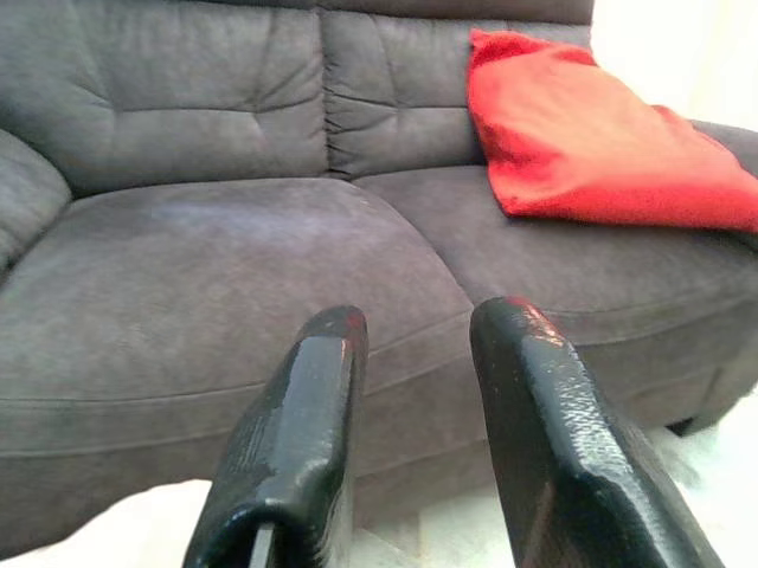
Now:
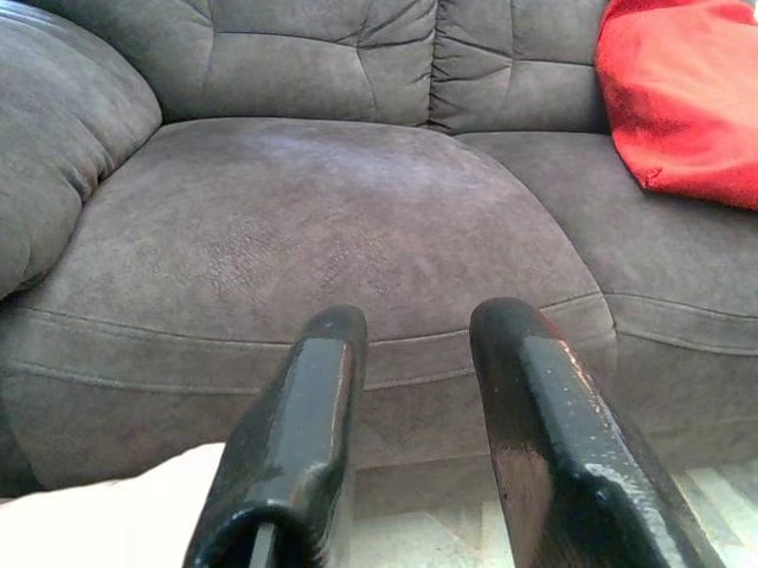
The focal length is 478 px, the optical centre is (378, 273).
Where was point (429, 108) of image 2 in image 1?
[328, 158]
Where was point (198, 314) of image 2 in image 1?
[111, 378]
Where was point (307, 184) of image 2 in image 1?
[207, 248]
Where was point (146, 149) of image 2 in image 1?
[54, 230]
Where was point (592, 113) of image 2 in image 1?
[472, 147]
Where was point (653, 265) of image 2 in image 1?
[515, 280]
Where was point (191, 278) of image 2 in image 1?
[102, 348]
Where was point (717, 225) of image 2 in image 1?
[566, 239]
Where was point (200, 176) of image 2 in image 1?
[107, 253]
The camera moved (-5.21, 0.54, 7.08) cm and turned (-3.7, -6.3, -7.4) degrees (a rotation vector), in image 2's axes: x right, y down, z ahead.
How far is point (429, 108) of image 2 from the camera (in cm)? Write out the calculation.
Match in image 1: (328, 158)
Lens distortion: small
Without the rotation = (328, 158) rotated by (3.7, 6.3, 7.4) degrees = (398, 123)
Shift in x = 398 − 429 = -31 px
Pixels from centre = 398 − 378 = 20 px
Depth = (focal length × move right − pixels from centre × move ahead) ÷ shift = (478 × (-5.21) − 20 × 7.08) ÷ (-31) = (-2490.38 − 141.6) ÷ (-31) = -2631.98 ÷ (-31) = 84.9 cm
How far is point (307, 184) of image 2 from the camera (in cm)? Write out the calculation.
Match in image 1: (207, 248)
Lens distortion: small
Without the rotation = (207, 248) rotated by (3.7, 6.3, 7.4) degrees = (270, 200)
Shift in x = 270 − 307 = -37 px
Pixels from centre = 270 − 378 = -108 px
Depth = (focal length × move right − pixels from centre × move ahead) ÷ shift = (478 × (-5.21) − (-108) × 7.08) ÷ (-37) = (-2490.38 − (-764.64)) ÷ (-37) = -1725.74 ÷ (-37) = 46.6 cm
